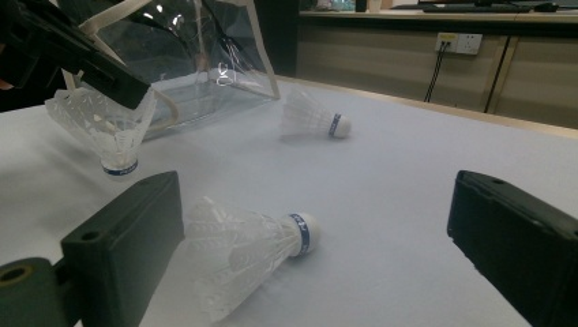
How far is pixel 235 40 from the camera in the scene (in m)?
0.424

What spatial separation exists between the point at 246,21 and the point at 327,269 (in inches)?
13.73

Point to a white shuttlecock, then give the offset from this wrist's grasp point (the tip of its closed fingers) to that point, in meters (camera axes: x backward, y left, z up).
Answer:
[102, 130], offset (-0.098, 0.142, 0.030)

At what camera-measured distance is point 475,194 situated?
77 millimetres

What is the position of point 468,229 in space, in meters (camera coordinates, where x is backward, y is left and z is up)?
(-0.081, -0.049, -0.018)

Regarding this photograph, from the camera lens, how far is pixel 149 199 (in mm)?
70

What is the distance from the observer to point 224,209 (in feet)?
0.487

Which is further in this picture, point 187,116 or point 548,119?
point 548,119

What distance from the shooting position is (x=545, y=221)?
2.39 inches

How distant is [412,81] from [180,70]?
1.491 metres

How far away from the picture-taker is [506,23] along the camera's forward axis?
4.097ft

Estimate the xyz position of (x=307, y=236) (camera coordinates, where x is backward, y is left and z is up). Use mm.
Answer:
(-180, -11, -45)

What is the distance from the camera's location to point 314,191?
25.4cm

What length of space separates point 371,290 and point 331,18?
1833mm

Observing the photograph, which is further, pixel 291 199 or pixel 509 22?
pixel 509 22

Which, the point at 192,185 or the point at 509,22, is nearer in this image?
the point at 192,185

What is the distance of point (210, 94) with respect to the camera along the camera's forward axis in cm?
42.3

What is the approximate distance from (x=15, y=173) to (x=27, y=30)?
0.608 feet
